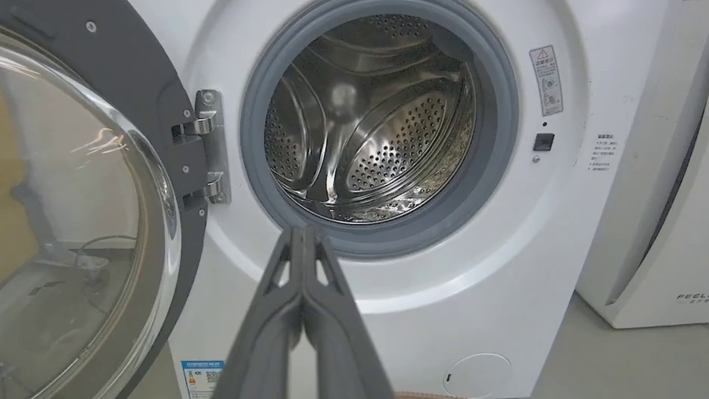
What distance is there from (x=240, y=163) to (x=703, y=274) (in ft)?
3.154

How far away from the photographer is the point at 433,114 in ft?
2.452

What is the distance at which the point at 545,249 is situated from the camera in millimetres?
535

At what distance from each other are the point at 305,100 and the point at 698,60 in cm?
69.6

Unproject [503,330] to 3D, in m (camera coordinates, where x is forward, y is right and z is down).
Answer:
(0.589, 0.227, 0.202)

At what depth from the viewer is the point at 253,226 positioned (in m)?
0.487

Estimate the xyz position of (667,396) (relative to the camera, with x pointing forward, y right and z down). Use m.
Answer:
(0.719, 0.589, 0.370)

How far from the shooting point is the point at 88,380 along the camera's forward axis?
0.289 meters

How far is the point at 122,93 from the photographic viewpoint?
296 mm

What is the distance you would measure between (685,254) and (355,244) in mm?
710

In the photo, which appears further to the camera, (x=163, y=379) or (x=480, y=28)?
(x=163, y=379)

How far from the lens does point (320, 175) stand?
862mm

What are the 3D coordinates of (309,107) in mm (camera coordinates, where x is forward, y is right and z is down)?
(797, -100, -196)

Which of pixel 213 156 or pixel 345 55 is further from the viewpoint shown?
pixel 345 55

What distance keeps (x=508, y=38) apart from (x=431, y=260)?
11.49 inches

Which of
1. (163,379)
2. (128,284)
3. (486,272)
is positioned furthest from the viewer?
(163,379)

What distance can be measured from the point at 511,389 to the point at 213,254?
0.552m

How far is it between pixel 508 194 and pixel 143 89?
0.450 metres

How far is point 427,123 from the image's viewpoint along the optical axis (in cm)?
75.5

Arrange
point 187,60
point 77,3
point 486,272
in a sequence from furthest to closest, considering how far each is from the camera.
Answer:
point 486,272, point 187,60, point 77,3

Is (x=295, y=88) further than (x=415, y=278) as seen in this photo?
Yes

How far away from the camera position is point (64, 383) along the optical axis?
0.928 feet

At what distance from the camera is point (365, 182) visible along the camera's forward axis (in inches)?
33.83
